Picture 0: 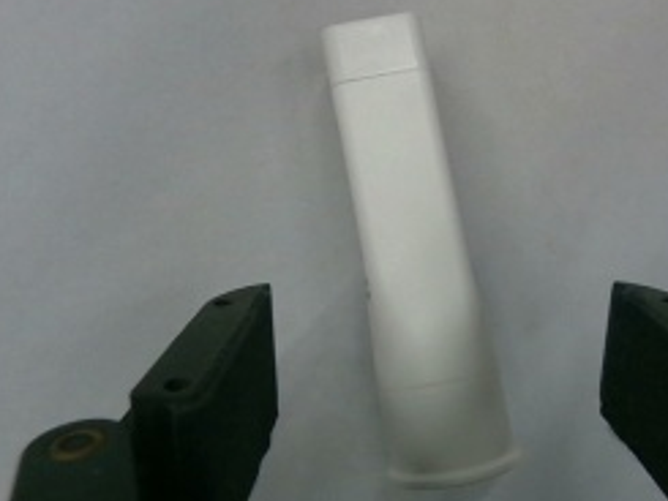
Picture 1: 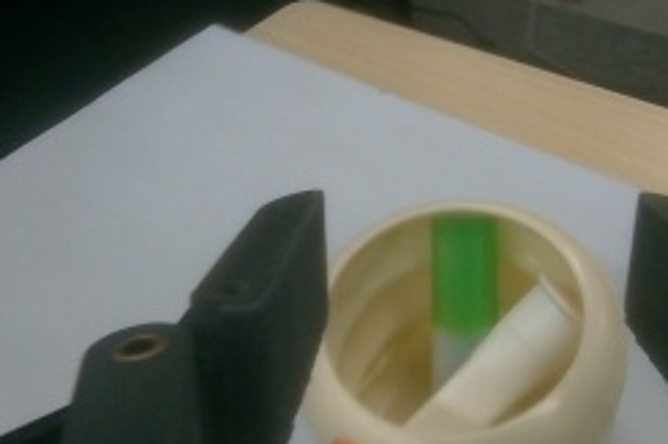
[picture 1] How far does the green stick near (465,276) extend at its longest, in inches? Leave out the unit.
1.9

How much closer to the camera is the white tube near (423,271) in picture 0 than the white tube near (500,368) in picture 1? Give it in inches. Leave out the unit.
2.9

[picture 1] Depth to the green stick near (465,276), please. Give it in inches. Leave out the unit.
8.0

